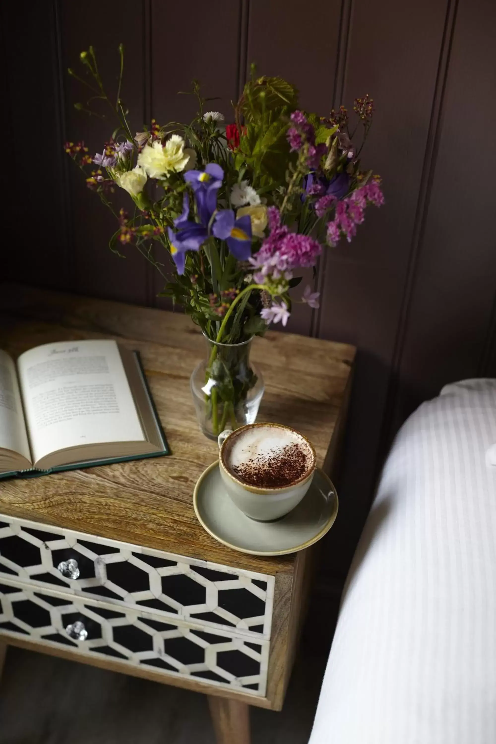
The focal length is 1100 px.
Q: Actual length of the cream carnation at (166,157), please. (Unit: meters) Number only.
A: 0.056
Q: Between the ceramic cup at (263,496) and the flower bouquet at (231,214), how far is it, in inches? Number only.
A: 11.4
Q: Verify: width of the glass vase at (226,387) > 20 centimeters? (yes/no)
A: No
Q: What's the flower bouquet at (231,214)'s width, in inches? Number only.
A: 14.1
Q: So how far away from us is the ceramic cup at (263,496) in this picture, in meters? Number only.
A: 1.124
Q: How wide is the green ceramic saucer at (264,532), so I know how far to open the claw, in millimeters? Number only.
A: 147
